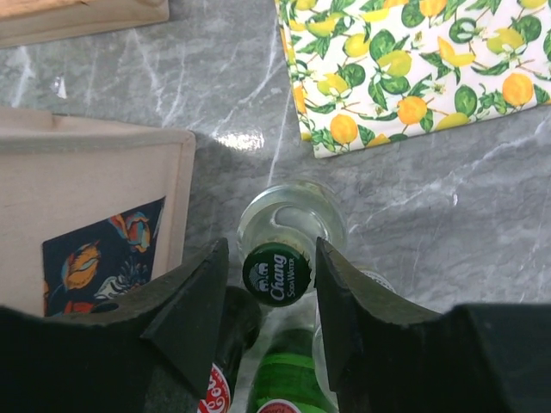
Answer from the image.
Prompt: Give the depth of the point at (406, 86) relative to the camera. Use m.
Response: 0.26 m or so.

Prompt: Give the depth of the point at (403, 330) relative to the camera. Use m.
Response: 0.04 m or so.

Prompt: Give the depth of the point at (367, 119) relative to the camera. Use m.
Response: 0.26 m or so.

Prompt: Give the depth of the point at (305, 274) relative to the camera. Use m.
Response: 0.14 m or so.

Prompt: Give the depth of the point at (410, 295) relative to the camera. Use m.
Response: 0.30 m or so.

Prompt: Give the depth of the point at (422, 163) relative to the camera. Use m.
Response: 0.28 m or so.

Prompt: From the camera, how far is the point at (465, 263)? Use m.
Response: That's 0.29 m.

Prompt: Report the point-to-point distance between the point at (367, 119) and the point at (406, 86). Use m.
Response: It comes to 0.04 m.

